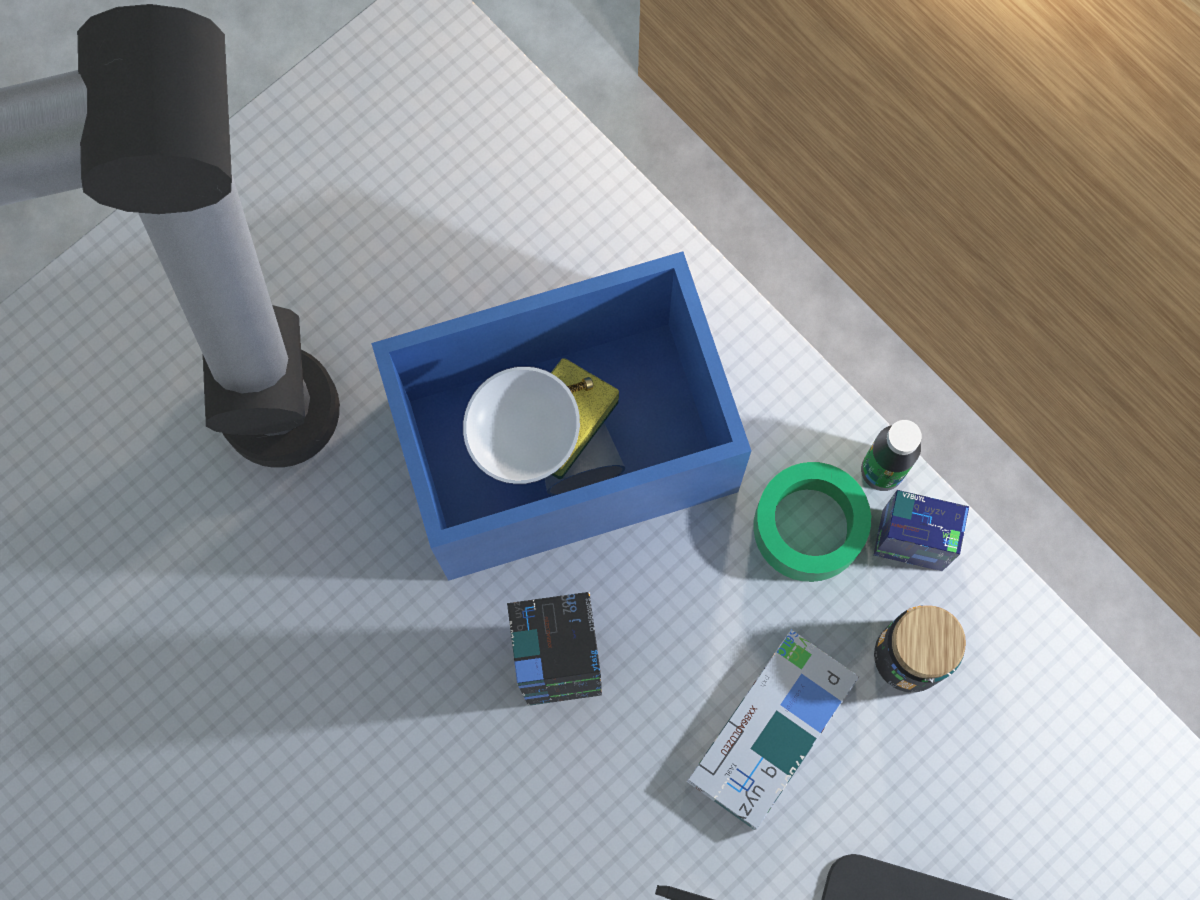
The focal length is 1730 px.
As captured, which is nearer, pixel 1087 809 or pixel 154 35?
pixel 154 35

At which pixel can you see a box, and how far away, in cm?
(555,648), 148.8 cm

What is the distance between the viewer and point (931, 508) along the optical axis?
162.0cm

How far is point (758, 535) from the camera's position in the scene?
167.6 centimetres

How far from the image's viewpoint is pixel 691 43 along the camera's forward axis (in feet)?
7.817

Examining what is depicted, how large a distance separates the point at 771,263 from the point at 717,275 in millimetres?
814

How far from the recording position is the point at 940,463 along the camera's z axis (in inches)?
98.25

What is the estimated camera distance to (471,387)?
1.745 metres

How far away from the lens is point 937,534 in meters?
1.614

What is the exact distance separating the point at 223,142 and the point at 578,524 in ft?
2.164

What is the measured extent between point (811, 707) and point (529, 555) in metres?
0.311

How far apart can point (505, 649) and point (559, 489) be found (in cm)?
16.5

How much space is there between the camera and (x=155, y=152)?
40.31 inches

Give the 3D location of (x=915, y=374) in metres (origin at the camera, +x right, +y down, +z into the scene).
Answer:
(0.461, -0.110, 2.528)

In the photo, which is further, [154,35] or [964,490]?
[964,490]

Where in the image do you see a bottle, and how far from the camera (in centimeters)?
[892,455], 161.1 centimeters

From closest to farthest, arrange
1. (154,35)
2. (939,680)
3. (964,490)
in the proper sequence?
(154,35) → (939,680) → (964,490)

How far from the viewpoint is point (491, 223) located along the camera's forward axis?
5.875ft

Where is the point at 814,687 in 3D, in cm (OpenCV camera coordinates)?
(20.4, 22.6, 164.3)
